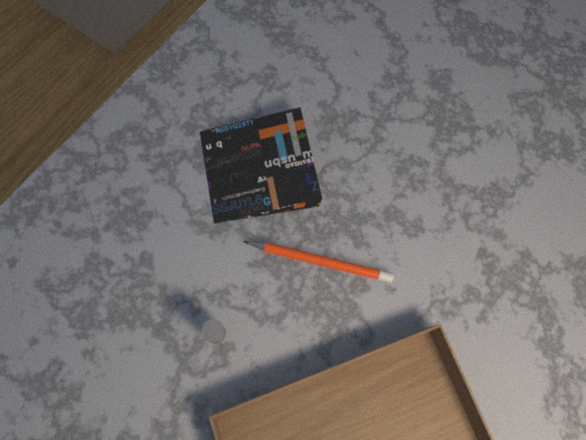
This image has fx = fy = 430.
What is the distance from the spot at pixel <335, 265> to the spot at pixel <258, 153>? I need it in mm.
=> 128 mm
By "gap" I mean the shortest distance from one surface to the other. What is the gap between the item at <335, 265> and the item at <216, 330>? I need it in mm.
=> 72 mm
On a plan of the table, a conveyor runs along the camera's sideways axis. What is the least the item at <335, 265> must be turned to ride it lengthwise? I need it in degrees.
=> 13°
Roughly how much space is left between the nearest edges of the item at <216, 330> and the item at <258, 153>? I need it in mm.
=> 90 mm
